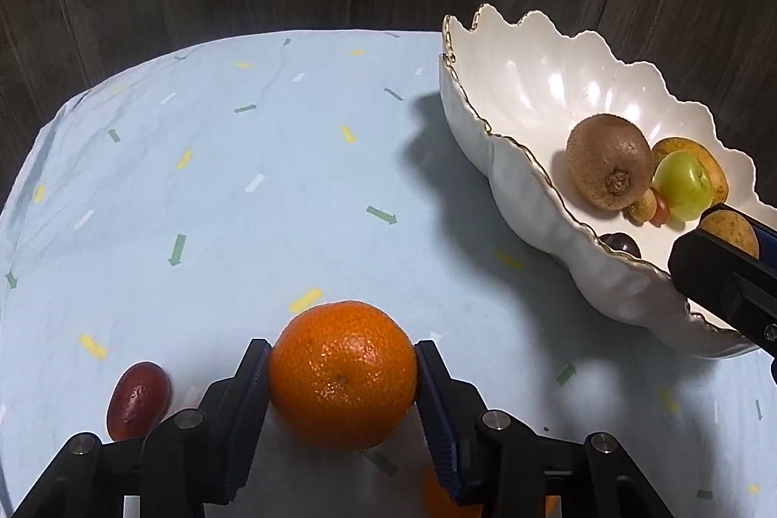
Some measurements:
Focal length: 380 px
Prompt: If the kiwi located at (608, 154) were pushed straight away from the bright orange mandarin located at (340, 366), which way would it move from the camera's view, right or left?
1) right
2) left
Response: 1

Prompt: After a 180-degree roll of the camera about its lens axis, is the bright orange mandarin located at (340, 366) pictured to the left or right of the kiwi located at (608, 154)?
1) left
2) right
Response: 2

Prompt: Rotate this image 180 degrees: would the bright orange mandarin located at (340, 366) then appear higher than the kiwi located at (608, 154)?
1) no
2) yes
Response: 2

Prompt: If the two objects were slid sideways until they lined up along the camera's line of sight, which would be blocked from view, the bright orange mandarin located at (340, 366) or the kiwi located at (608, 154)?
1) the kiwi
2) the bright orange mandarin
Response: 1

